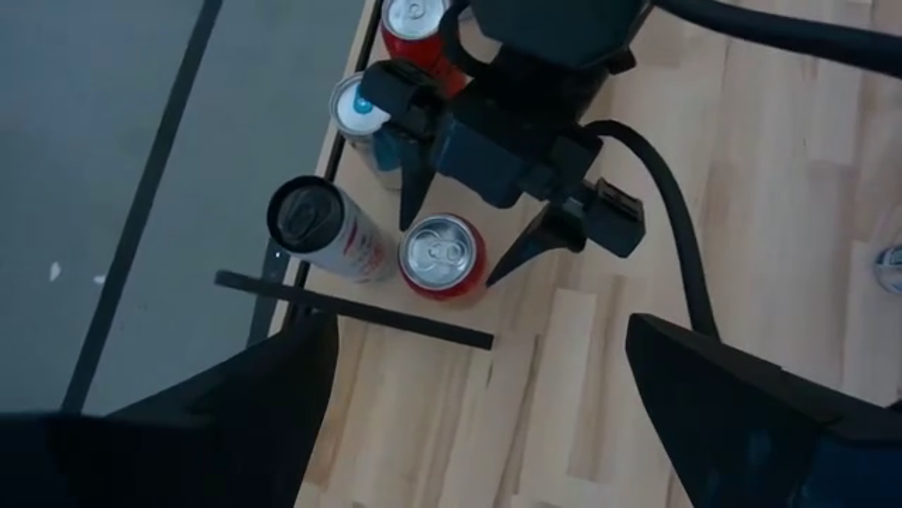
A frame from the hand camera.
The sideways correction needed to align the end effector with the red-and-white can at (x=443, y=256) is 1.9 cm left.
The gripper is lined up with the blue-topped can at (x=358, y=117) once it moves 8.2 cm left and 3.8 cm up.
The z-distance from the camera to the white can at (x=320, y=226) is 30.0 cm.
From the lens, the red-and-white can at (x=443, y=256) is about 32.1 cm away.
